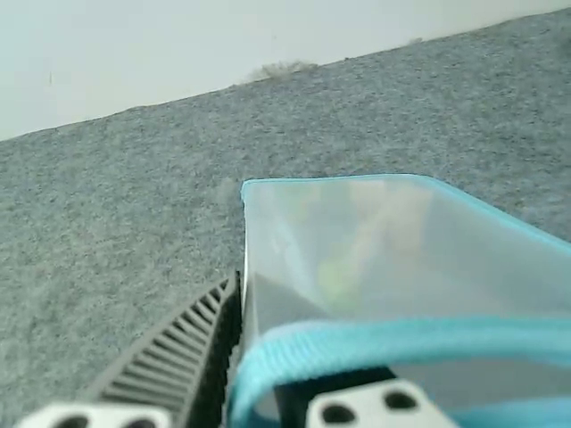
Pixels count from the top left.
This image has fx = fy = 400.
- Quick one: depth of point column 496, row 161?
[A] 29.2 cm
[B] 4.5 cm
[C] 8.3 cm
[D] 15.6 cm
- [A]
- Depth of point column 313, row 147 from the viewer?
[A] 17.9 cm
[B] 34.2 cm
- [B]
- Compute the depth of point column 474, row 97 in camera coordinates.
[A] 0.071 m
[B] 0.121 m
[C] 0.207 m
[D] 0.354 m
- [D]
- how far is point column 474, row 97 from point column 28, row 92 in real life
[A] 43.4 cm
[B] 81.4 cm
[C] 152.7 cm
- [A]
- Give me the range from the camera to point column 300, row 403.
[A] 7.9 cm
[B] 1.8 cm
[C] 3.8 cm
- [A]
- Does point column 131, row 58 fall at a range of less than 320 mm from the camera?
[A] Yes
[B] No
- [B]
